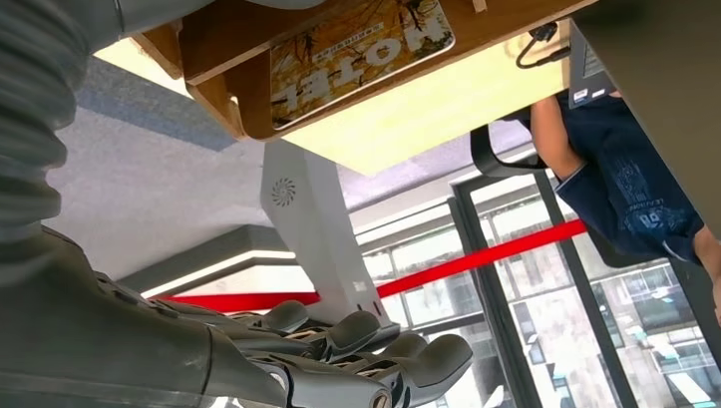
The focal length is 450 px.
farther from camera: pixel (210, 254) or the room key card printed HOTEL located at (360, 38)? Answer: pixel (210, 254)
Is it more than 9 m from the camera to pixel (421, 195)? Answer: no
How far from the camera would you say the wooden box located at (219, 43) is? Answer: about 0.15 m
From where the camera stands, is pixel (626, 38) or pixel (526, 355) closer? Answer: pixel (626, 38)
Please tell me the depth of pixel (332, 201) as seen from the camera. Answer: about 1.57 m
